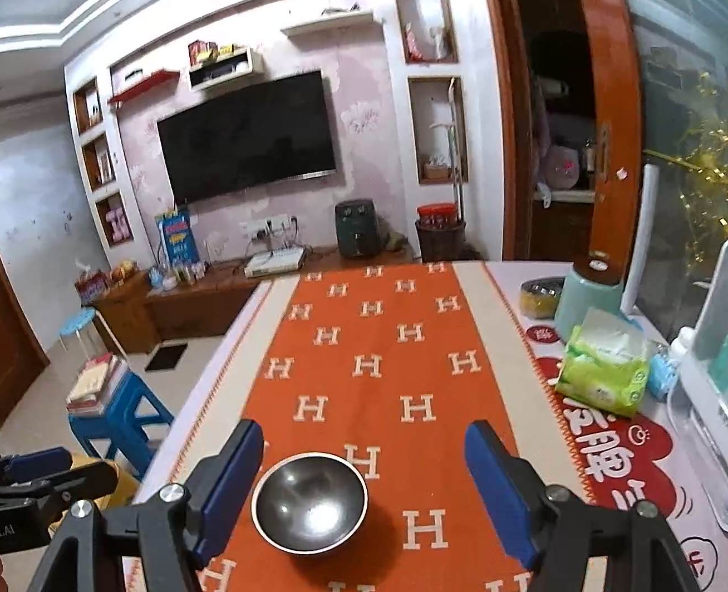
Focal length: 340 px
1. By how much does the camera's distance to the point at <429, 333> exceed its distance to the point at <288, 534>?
0.31 m
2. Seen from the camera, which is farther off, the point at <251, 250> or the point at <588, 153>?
The point at <251, 250>
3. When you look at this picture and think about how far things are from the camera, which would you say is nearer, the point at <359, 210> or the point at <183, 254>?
The point at <359, 210>
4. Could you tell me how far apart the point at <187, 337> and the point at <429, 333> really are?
1.99 m
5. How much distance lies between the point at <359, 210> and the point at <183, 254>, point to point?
1.24 m
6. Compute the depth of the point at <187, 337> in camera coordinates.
2.06 m
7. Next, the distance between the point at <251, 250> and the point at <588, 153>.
2.05 m
